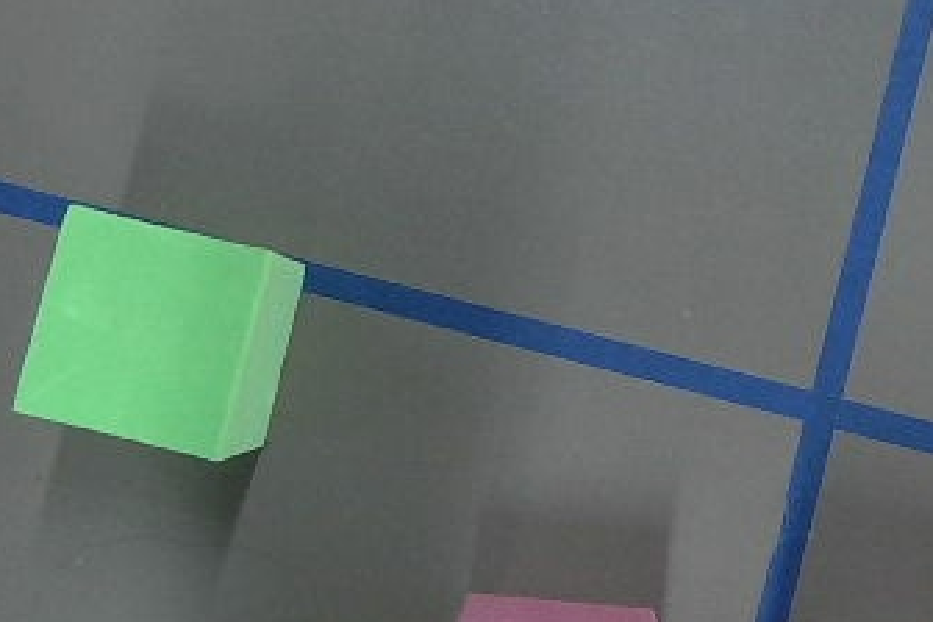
Question: gripper aperture needed for the green cube? Use cm. No need to be exact.
Answer: approx. 7 centimetres

Question: How much distance separates the camera from the green cube? Use cm. No need to be exact.
Answer: approx. 36 centimetres

